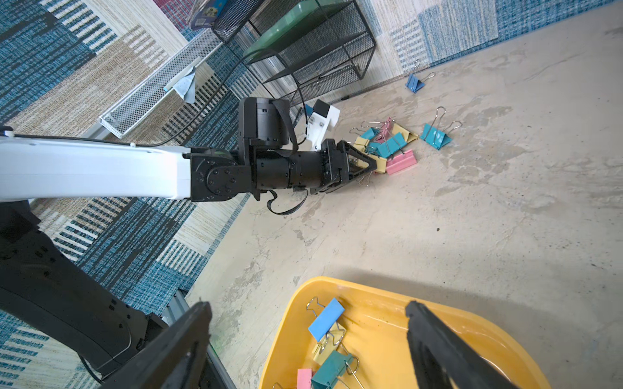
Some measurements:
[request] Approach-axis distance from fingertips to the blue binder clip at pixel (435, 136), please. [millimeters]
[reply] Measured along the approach axis, the fingertips are short of the blue binder clip at pixel (435, 136) by 313 mm.
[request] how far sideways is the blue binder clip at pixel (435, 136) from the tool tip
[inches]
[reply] Relative to the jaws, the side-to-side position of the blue binder clip at pixel (435, 136) is 8.5 in to the right.
